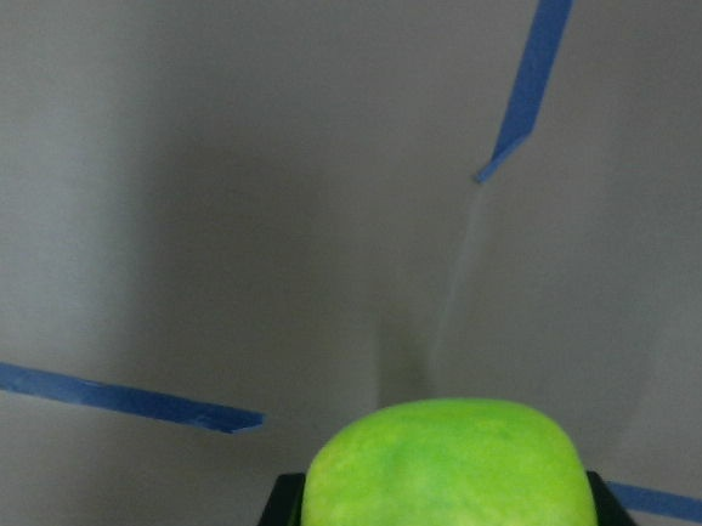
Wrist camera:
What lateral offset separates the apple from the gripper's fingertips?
Left: 0.002 m

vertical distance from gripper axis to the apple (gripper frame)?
Up: 0.015 m

